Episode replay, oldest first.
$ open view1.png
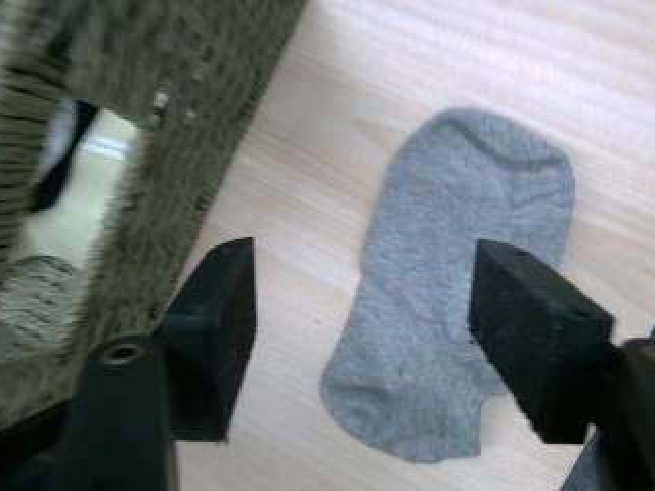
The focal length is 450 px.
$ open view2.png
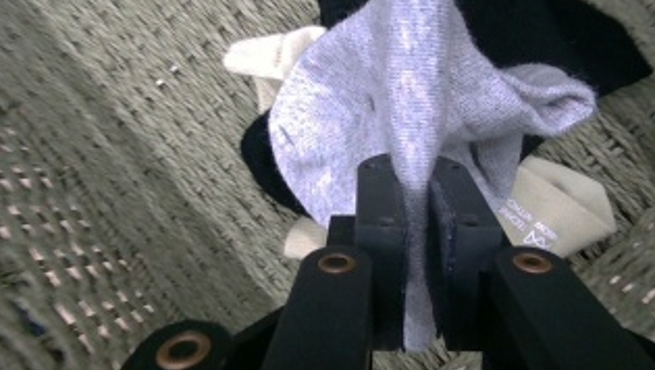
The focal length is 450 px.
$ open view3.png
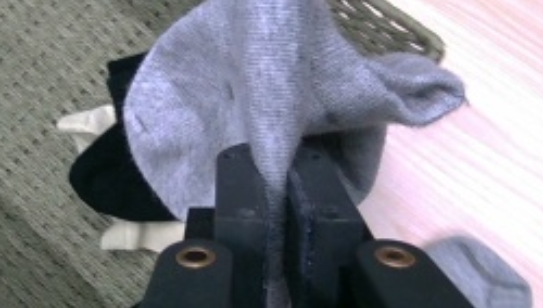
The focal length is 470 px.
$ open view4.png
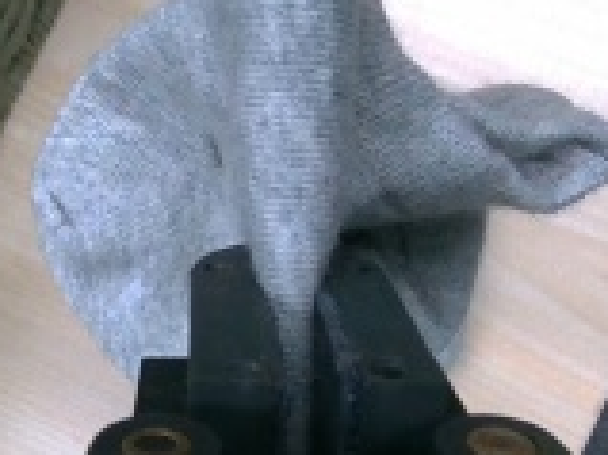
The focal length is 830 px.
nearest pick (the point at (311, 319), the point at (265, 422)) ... the point at (265, 422)
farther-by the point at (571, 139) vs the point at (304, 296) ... 4 centimeters
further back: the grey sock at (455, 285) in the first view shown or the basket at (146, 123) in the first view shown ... the grey sock
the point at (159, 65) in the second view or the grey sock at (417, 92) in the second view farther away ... the point at (159, 65) in the second view
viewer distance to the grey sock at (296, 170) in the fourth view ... 9 centimeters
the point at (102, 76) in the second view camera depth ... 22 centimeters
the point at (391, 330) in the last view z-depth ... 9 centimeters
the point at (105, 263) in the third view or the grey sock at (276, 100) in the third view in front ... the grey sock at (276, 100) in the third view
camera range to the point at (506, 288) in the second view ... 7 centimeters
